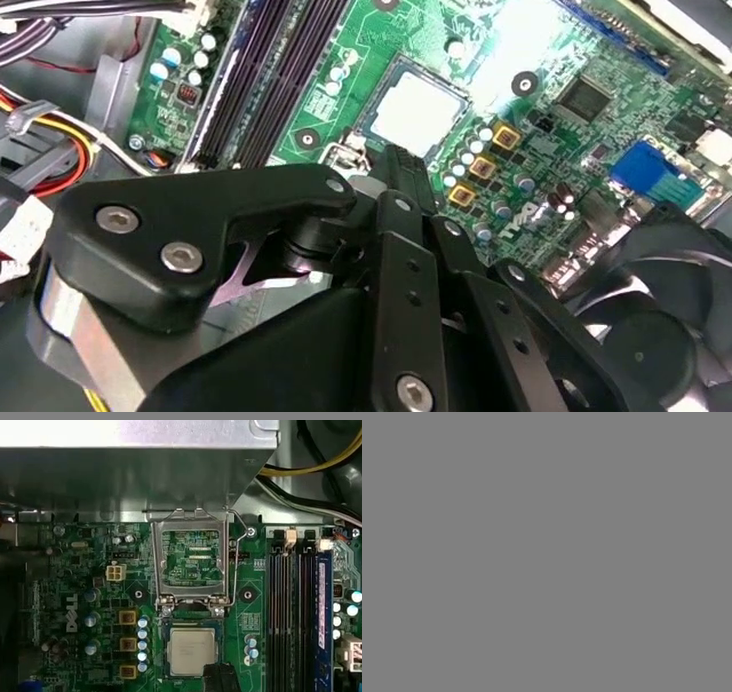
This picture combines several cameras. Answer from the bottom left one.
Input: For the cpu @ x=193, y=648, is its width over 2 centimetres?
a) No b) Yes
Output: b)
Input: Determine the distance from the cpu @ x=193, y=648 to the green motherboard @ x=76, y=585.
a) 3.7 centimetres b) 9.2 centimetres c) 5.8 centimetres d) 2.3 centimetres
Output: b)
